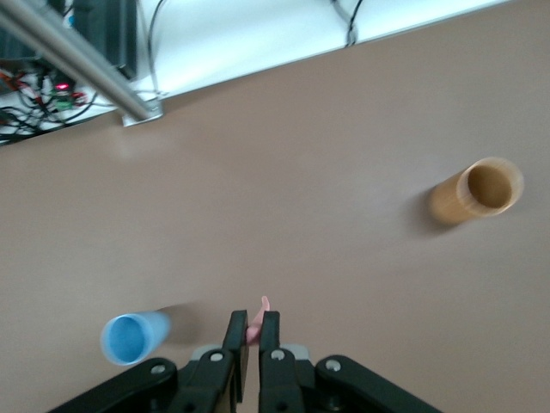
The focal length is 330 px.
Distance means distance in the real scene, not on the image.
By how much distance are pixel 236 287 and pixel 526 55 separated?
70.4 centimetres

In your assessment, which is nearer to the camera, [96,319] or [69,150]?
[96,319]

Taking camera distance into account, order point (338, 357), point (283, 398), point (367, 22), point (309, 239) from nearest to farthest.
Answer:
point (283, 398)
point (338, 357)
point (309, 239)
point (367, 22)

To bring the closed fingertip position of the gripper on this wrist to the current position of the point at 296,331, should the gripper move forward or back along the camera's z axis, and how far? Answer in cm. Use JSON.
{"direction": "forward", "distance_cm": 44.2}

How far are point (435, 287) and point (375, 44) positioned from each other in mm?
483

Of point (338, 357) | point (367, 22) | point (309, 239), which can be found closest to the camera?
point (338, 357)

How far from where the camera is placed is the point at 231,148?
66.4 cm

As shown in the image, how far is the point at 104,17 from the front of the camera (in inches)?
27.20

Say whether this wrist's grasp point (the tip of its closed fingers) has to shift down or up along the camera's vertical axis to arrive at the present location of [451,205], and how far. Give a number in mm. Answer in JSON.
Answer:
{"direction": "up", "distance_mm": 64}

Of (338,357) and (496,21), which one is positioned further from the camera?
(496,21)

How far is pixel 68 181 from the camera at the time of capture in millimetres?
691

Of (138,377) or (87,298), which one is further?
(87,298)

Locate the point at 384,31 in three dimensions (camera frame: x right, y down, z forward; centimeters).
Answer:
(21.6, -35.6, 66.5)

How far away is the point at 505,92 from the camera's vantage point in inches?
24.48

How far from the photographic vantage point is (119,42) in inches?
26.77

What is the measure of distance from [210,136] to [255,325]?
1.858ft

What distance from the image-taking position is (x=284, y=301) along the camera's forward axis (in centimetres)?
61.6

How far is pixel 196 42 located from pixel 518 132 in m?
0.664

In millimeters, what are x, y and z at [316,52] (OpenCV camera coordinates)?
(80, -315, 674)

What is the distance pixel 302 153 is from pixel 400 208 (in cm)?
21.3

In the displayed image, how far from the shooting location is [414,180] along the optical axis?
2.032 ft

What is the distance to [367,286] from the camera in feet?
1.983

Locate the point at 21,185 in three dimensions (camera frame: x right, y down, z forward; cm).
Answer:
(-54.4, -4.8, 70.1)

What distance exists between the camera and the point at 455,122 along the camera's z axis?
0.625 m

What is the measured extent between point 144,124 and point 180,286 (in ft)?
1.118

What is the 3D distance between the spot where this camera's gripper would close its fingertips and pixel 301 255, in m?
0.464

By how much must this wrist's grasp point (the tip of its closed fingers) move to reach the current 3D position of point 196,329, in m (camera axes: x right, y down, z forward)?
(-0.142, 0.170, 0.461)
